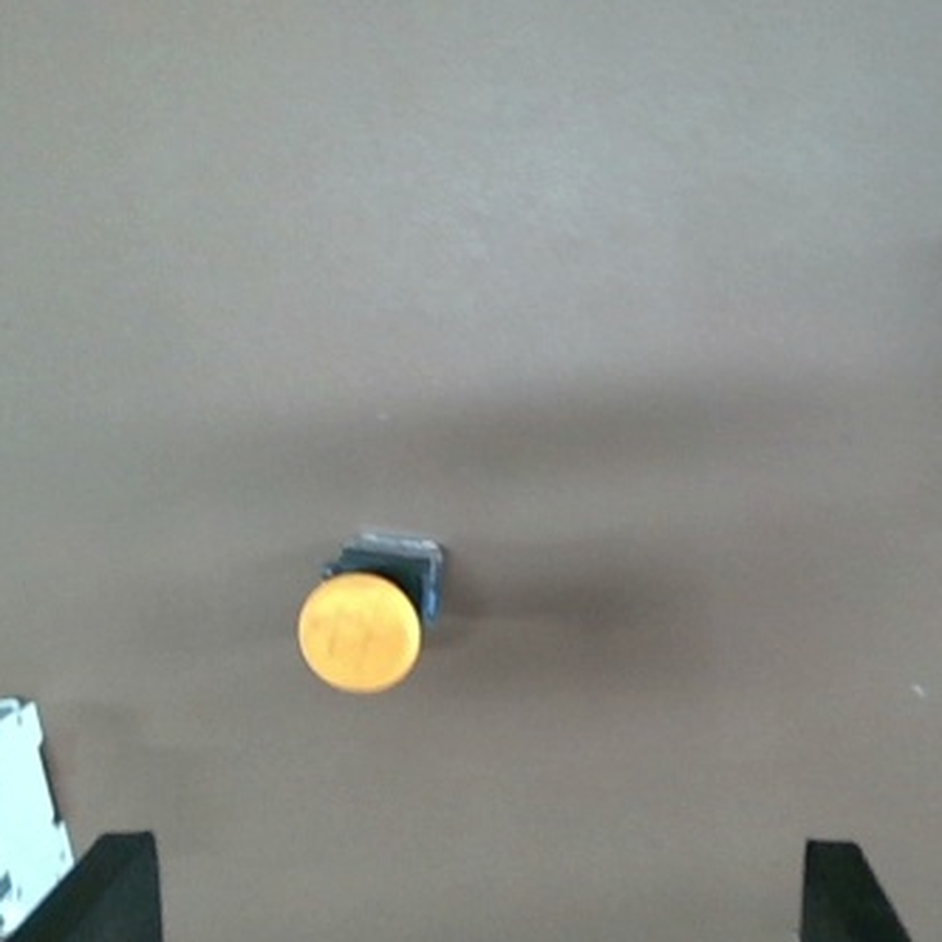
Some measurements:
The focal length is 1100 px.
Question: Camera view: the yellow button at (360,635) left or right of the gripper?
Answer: left

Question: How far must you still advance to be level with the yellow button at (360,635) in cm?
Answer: ~19.1 cm

